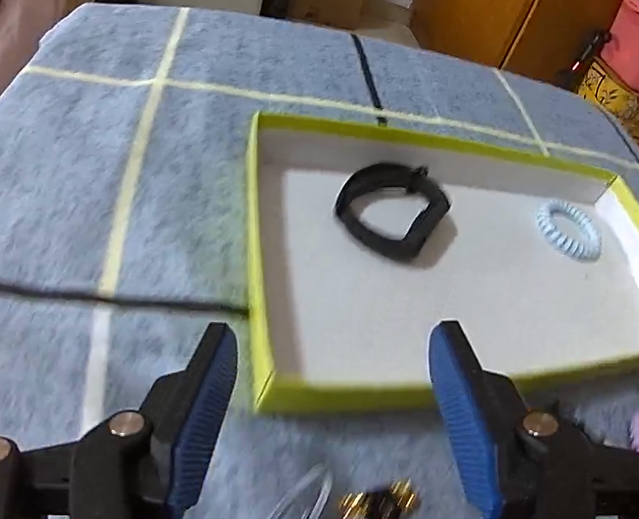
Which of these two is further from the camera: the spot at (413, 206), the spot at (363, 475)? The spot at (413, 206).
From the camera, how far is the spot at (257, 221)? Roughly 18.9 centimetres.
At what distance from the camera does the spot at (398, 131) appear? Roughly 26.0 centimetres.
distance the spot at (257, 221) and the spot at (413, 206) Roughly 11.2 centimetres.
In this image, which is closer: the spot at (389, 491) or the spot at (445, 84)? The spot at (389, 491).
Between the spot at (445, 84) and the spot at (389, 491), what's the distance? Roughly 33.6 centimetres.
